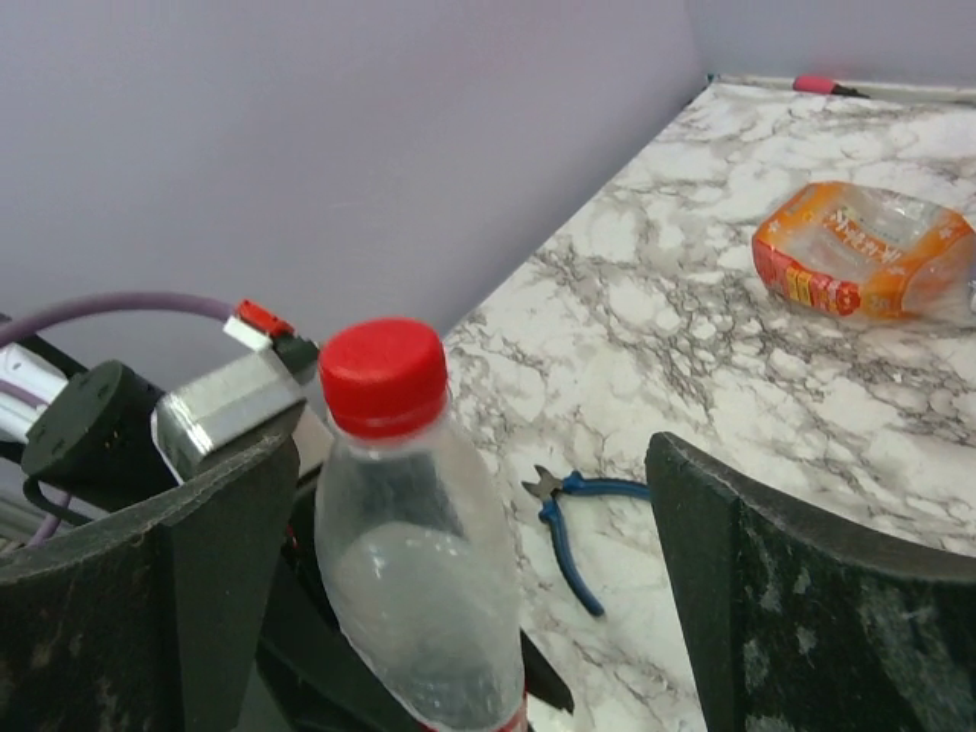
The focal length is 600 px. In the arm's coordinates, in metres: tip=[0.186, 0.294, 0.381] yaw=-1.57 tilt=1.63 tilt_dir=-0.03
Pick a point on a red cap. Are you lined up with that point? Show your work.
Red cap: at (385, 366)
Going straight down, the gripper lands: below the image
Gap right in the image ≈ -0.007 m
Gap up in the image ≈ 0.009 m
Image right, in the arm's axes = (cos(yaw), sin(yaw)) = (cos(-1.57), sin(-1.57)) = (0.001, -1.000)
Image up, in the arm's axes = (-sin(yaw), cos(yaw)) = (1.000, 0.001)
Move = gap right × image right + gap up × image up = -0.007 × (0.001, -1.000) + 0.009 × (1.000, 0.001) = (0.009, 0.007) m
Goal = tip + move = (0.186, 0.294) + (0.009, 0.007) = (0.195, 0.301) m
Distance to move = √(0.009² + 0.007²) = 0.011 m
Lined up (within 0.02 m)? 0.011 < 0.02, so yes
